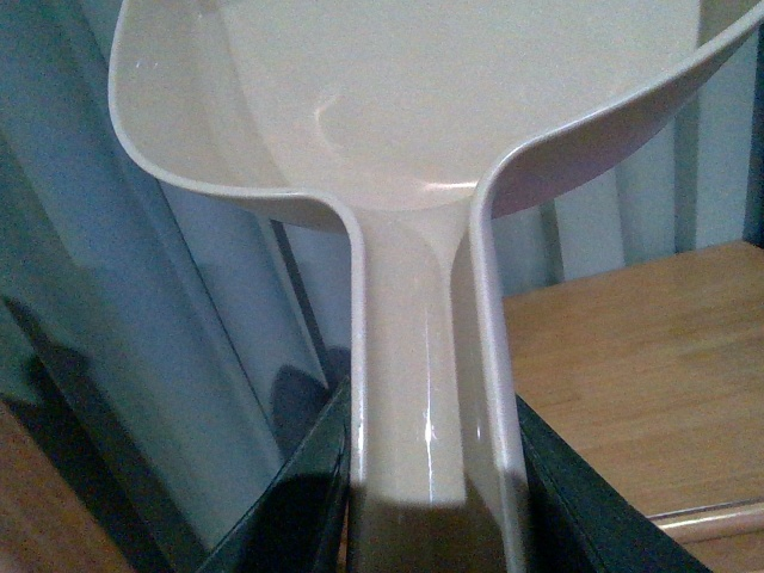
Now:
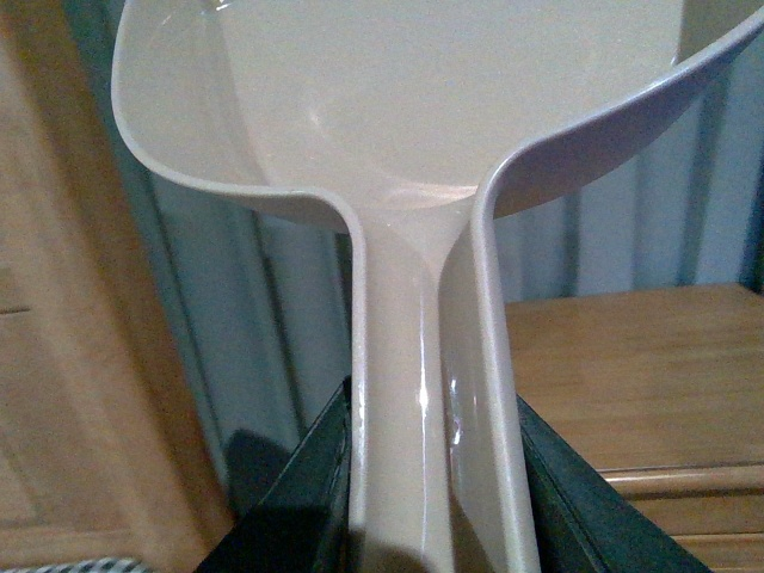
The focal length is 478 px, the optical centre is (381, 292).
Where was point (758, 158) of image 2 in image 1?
out of view
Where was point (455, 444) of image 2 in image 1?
moved
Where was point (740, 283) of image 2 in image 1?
[748, 241]
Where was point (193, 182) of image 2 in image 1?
moved
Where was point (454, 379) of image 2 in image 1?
moved
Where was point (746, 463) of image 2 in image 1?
out of view
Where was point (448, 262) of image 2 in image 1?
moved
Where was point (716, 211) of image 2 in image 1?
[711, 165]
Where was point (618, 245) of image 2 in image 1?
[603, 219]
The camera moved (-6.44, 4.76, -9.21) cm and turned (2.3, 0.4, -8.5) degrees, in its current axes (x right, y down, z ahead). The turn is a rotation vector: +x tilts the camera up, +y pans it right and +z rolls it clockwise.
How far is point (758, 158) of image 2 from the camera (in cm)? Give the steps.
Match in image 1: out of view, so can't triangulate
Depth ≈ 69.5 cm
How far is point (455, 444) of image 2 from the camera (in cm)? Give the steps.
Match in image 1: it moved, so can't triangulate
Depth ≈ 8.5 cm
